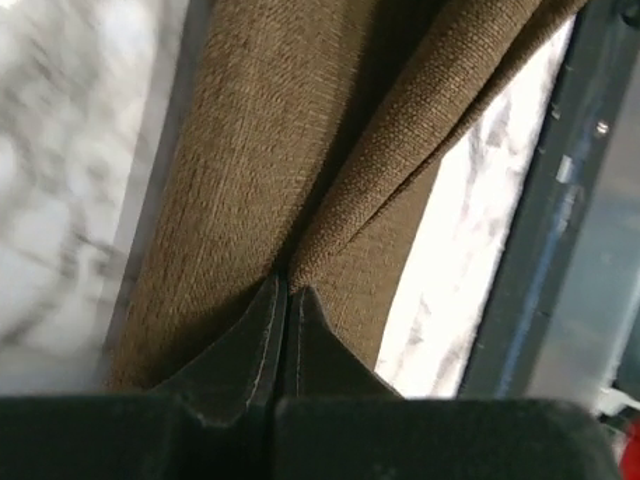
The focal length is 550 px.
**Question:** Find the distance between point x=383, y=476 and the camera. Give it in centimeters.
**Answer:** 3.1cm

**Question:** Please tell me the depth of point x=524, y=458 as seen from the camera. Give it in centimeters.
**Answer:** 3.2cm

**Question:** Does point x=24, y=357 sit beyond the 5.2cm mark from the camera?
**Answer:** yes

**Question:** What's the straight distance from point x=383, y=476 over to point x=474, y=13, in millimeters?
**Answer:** 131mm

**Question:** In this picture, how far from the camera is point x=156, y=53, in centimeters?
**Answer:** 10.7cm

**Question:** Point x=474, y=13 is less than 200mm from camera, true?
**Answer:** yes

